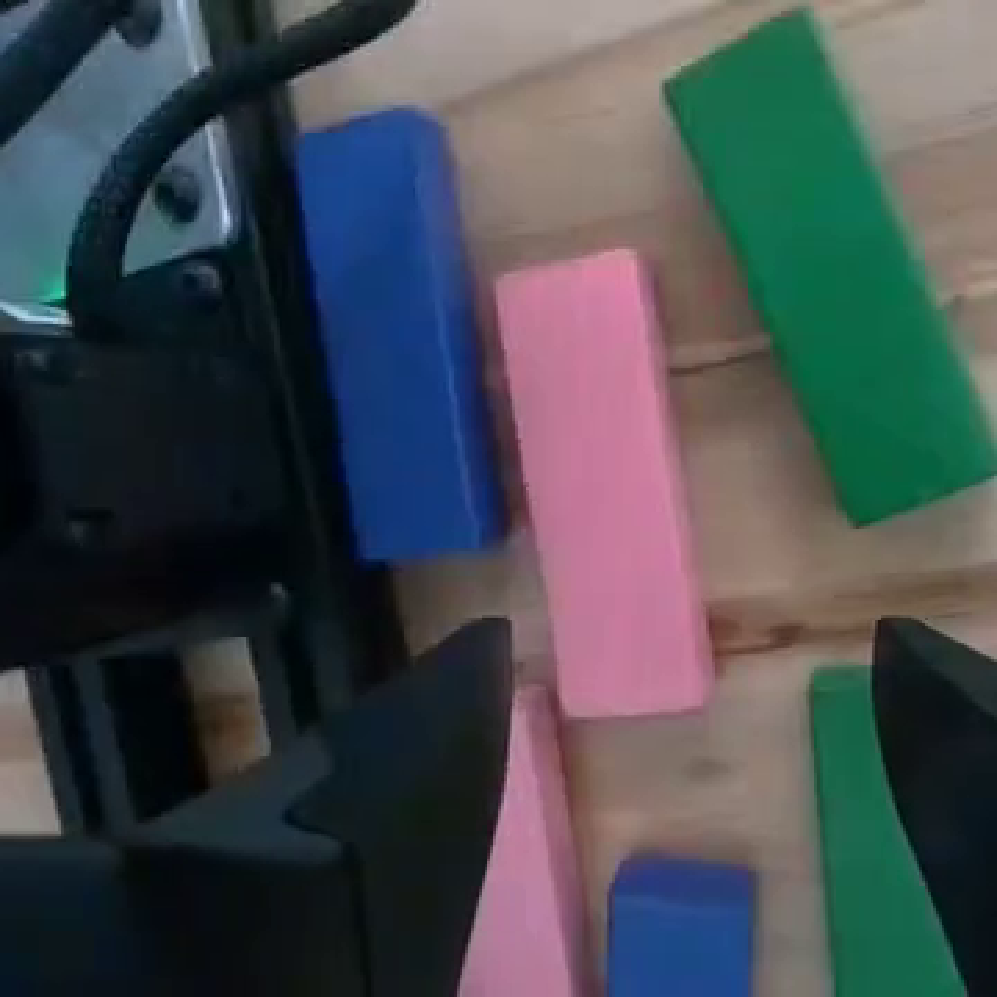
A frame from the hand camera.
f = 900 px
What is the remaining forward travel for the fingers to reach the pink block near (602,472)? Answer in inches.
2.2 inches.
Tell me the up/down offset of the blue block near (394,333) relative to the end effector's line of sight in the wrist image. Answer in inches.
Up 1.2 inches.
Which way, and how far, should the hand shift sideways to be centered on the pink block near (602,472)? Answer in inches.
Left 0.5 inches.
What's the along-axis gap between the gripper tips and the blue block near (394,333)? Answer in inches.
2.6 inches.
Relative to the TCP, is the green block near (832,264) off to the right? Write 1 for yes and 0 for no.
1
